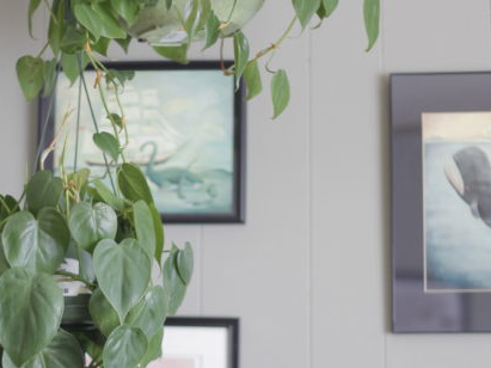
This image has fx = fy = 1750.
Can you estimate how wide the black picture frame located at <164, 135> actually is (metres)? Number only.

0.33

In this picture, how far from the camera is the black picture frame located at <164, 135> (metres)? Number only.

2.77

